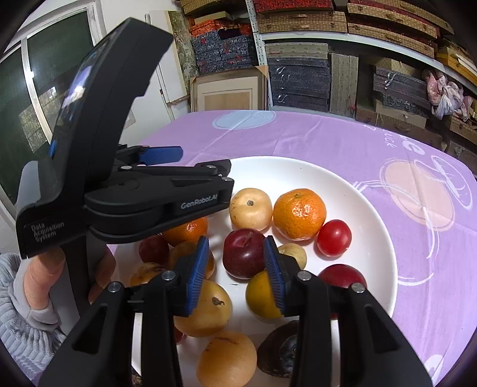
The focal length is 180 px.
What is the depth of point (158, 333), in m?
0.04
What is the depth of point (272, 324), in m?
0.11
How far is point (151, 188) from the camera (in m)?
0.07
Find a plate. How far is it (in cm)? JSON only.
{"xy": [370, 253], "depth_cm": 12.0}
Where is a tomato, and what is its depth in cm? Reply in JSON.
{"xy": [333, 239], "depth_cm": 13.1}
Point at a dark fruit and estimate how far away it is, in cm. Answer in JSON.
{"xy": [242, 260], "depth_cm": 12.5}
